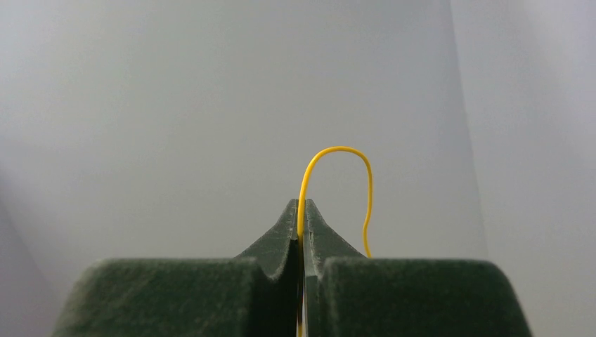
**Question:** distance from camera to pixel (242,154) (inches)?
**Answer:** It's 28.5in away.

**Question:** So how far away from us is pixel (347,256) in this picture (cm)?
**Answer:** It's roughly 7.9cm from the lens.

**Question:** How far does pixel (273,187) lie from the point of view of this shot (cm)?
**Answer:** Maybe 74.1cm.

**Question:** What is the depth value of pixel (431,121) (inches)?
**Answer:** 26.8in from the camera.

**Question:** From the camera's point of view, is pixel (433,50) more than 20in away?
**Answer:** Yep

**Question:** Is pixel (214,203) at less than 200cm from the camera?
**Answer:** Yep

